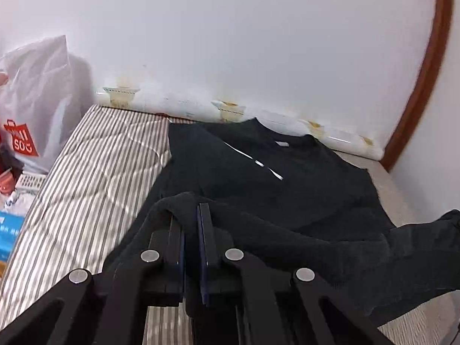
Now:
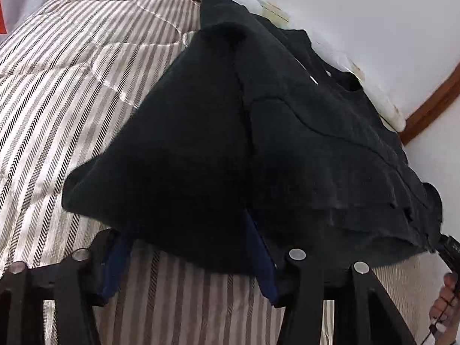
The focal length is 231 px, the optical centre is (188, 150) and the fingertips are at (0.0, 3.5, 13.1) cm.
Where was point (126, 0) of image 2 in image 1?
[120, 133]
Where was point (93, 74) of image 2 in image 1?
[108, 198]
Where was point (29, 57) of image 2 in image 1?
[69, 188]
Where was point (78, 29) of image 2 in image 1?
[94, 165]
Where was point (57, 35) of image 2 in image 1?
[82, 172]
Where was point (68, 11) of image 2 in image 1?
[84, 151]
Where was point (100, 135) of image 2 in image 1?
[118, 233]
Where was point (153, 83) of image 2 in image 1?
[143, 198]
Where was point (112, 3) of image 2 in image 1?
[111, 138]
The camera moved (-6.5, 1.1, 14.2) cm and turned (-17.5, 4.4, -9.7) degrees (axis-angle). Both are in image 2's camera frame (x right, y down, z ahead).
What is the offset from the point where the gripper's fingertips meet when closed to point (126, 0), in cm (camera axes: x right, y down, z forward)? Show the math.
Match in image 1: (120, 133)
Lens distortion: too large to triangulate
Depth by eye ≈ 24.3 cm
Right of the camera ≈ -8.0 cm
Down from the camera ≈ -19.3 cm
Offset = (right, down, depth) − fingertips = (-8.0, -19.3, 24.3) − (0.0, 3.5, 13.1) = (-8.0, -22.8, 11.2) cm
Between the fingers? no
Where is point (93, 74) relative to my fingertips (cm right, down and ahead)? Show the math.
Match in image 1: (108, 198)
Lens distortion: too large to triangulate
Depth by eye ≈ 16.2 cm
Right of the camera ≈ -7.5 cm
Down from the camera ≈ -5.9 cm
Offset = (right, down, depth) − fingertips = (-7.5, -5.9, 16.2) − (0.0, 3.5, 13.1) = (-7.5, -9.4, 3.1) cm
Between the fingers? no
